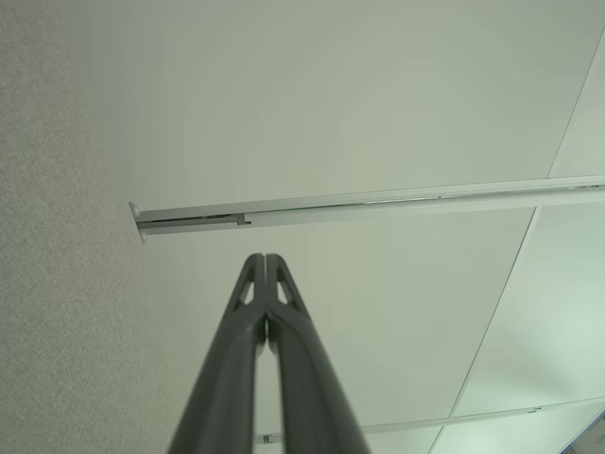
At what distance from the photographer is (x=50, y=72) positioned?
0.775 feet

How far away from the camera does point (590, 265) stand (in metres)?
0.993

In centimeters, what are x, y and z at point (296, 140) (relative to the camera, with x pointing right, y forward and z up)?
(-1.4, 68.8, 18.9)

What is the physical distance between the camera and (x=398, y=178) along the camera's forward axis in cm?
77.0

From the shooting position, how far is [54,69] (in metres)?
0.243

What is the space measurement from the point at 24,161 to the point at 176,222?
570 mm

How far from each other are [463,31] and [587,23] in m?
0.263

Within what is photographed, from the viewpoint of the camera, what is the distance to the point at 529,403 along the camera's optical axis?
4.468 feet

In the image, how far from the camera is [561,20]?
2.136 feet

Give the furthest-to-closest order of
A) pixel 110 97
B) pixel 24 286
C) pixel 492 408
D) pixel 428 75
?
pixel 492 408 → pixel 428 75 → pixel 110 97 → pixel 24 286

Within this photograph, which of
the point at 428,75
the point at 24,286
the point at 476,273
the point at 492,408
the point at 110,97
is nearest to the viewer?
the point at 24,286

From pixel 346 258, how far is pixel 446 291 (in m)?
0.354

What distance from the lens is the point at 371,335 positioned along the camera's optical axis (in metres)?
1.014

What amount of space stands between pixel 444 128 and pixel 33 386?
0.806m

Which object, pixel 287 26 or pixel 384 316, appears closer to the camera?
pixel 287 26

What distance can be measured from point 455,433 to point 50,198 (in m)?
1.766

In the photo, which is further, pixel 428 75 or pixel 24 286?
pixel 428 75

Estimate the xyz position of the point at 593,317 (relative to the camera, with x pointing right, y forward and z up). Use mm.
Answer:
(1020, 1121, -317)

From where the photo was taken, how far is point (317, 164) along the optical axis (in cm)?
72.2

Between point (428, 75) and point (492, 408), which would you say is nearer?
point (428, 75)

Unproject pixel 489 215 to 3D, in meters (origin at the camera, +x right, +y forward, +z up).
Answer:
(0.495, 0.862, 0.029)

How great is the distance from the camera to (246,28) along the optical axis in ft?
1.884

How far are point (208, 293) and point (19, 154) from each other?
2.311 feet
